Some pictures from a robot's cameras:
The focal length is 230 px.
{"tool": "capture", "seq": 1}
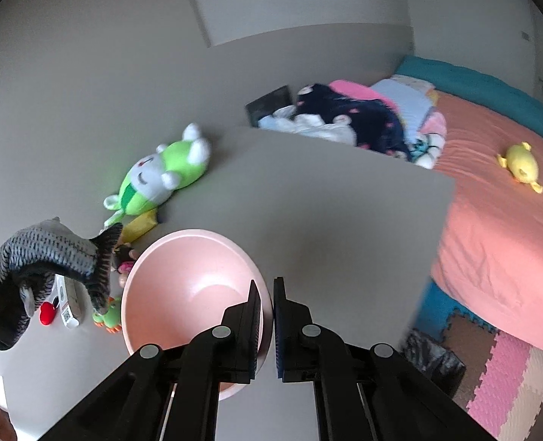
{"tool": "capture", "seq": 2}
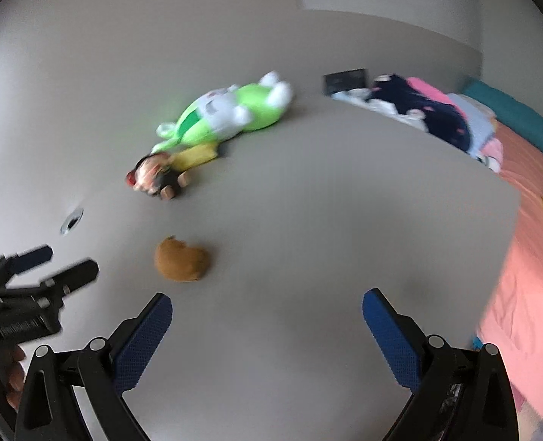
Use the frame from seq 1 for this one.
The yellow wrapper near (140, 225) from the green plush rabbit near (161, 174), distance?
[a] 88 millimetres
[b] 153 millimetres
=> a
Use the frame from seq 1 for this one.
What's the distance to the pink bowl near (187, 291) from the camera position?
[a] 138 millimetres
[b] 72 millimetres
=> a
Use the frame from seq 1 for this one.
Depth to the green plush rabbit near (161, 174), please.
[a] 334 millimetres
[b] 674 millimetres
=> a
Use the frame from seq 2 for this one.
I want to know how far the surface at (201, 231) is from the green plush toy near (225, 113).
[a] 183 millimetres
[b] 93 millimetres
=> a
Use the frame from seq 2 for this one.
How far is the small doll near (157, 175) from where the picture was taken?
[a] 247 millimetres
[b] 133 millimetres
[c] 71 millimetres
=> a
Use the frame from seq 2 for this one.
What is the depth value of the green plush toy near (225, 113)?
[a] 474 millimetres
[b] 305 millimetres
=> b
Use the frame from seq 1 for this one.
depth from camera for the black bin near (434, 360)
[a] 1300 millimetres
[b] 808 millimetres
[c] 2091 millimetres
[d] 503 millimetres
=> d
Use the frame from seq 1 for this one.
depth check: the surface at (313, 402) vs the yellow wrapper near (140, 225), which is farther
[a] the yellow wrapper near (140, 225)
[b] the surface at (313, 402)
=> a
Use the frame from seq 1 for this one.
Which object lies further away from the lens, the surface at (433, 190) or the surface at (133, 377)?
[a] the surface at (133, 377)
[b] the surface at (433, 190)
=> b
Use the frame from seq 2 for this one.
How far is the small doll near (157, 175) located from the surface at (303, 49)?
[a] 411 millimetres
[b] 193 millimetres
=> a
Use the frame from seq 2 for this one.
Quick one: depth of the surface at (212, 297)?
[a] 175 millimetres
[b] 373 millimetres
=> a
